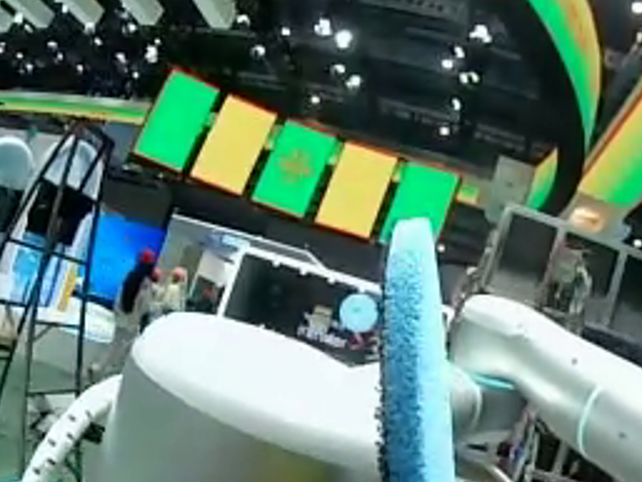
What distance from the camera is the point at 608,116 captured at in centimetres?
525.0

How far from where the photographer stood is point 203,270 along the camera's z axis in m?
7.140

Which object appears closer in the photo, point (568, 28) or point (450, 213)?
point (568, 28)

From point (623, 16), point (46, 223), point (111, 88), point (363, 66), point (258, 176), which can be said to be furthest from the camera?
point (111, 88)

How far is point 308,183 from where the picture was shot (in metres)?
7.265

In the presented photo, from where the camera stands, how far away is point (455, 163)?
7274mm

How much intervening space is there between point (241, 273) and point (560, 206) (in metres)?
4.176

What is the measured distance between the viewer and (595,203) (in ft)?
18.857

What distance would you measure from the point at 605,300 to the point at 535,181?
4738 millimetres

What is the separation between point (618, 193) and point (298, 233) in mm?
4101

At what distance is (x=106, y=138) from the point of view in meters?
2.558

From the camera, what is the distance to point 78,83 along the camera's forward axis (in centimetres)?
899.6

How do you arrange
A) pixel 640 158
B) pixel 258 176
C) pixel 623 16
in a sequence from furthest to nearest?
pixel 258 176 > pixel 640 158 > pixel 623 16

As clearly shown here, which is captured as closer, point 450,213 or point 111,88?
point 450,213

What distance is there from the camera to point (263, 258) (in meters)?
6.995

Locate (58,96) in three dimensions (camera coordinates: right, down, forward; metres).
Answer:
(-5.069, -2.986, 8.959)

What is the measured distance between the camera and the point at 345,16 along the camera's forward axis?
597.3 centimetres

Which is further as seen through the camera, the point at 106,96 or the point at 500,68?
the point at 106,96

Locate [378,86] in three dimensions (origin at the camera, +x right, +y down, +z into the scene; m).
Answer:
(0.669, -2.122, 7.004)

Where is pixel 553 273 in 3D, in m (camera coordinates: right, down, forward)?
(1.021, 0.120, 2.190)

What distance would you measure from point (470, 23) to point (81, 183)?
431.0 centimetres

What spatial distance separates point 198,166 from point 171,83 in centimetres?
144.6

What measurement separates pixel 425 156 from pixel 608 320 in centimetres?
552.4
